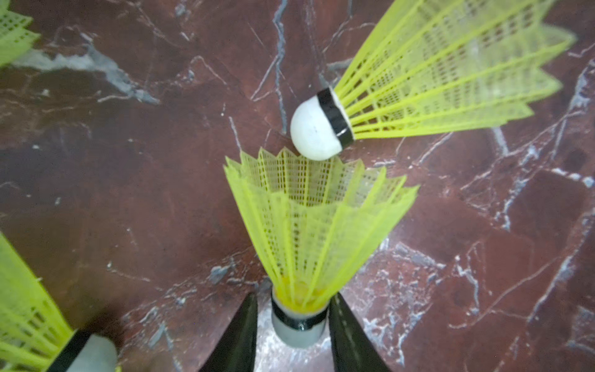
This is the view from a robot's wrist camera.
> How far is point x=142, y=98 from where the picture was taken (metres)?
0.102 m.
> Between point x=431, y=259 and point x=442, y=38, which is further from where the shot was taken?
Point x=431, y=259.
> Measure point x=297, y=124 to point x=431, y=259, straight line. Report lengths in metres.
0.102 m.
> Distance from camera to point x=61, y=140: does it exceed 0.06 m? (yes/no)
Yes.
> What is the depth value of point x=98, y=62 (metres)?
0.099 m.
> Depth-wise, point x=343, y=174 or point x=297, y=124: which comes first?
Point x=297, y=124.
